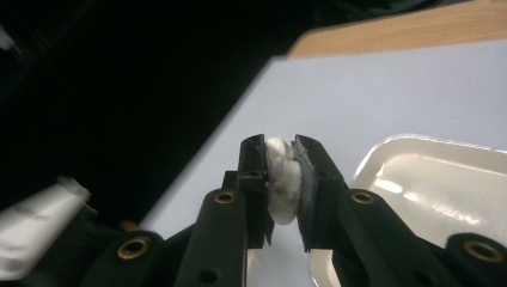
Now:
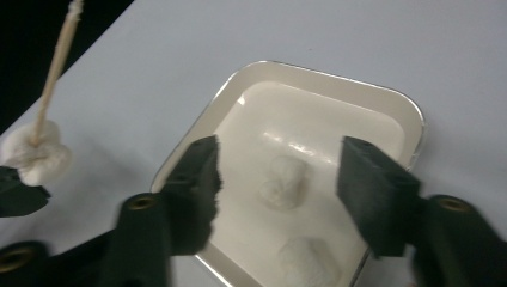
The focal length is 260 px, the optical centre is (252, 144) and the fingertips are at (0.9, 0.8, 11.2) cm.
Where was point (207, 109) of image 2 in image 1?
[352, 184]
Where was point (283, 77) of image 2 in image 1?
[426, 149]
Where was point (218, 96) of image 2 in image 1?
[360, 171]
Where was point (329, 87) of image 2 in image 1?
[479, 159]
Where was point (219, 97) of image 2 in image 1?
[362, 172]
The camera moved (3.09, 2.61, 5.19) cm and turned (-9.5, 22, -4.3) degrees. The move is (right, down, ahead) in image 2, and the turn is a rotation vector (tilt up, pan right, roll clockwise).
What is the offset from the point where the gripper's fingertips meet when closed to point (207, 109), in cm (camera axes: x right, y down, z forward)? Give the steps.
Same point in image 1: (352, 184)
Lens distortion: small
With the camera's turn undone = (352, 184) rotated by (9.5, -22, 4.3) degrees = (246, 142)
Disparity in x = 246 − 207 = 39 px
Pixels from centre = 246 − 252 = -6 px
Depth = (focal length × move right − pixels from centre × move ahead) / disparity = (260 × 3.09 − (-6) × 5.19) / 39 = (803.4 − (-31.14)) / 39 = 834.54 / 39 = 21.4 cm
Right of the camera = (x − centre x) × depth / focal length = (207 − 252) × 21.4 / 260 = -3.7 cm
Down from the camera = (y − centre y) × depth / focal length = (109 − 144) × 21.4 / 260 = -2.9 cm
Offset = (right, down, depth) − fingertips = (-3.7, -2.9, 21.4) − (0.9, 0.8, 11.2) = (-4.6, -3.7, 10.2) cm
Would closing now pinch that exact spot? no
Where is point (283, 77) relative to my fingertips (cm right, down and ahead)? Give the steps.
Same point in image 1: (426, 149)
Lens distortion: small
With the camera's turn undone = (426, 149) rotated by (9.5, -22, 4.3) degrees = (308, 115)
Disparity in y = 115 − 77 = 38 px
Pixels from centre = 115 − 144 = -29 px
Depth = (focal length × move down − pixels from centre × move ahead) / disparity = (260 × 2.61 − (-29) × 5.19) / 38 = (678.6 − (-150.51)) / 38 = 829.11 / 38 = 21.8 cm
Right of the camera = (x − centre x) × depth / focal length = (283 − 252) × 21.8 / 260 = 2.6 cm
Down from the camera = (y − centre y) × depth / focal length = (77 − 144) × 21.8 / 260 = -5.6 cm
Offset = (right, down, depth) − fingertips = (2.6, -5.6, 21.8) − (0.9, 0.8, 11.2) = (1.7, -6.4, 10.6) cm
Would closing now pinch that exact spot? no
